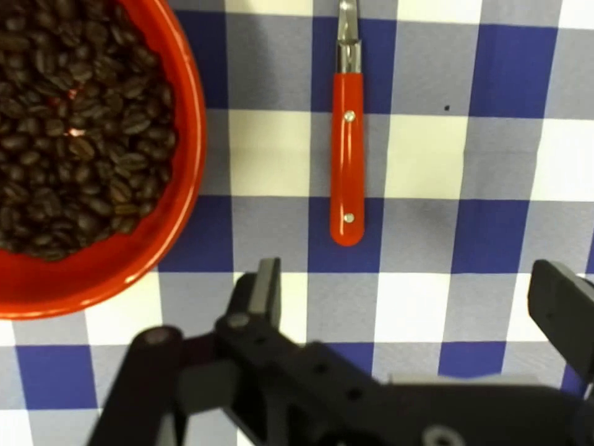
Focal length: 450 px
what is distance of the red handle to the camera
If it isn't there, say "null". 8.8 inches.
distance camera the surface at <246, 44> 8.5 inches.
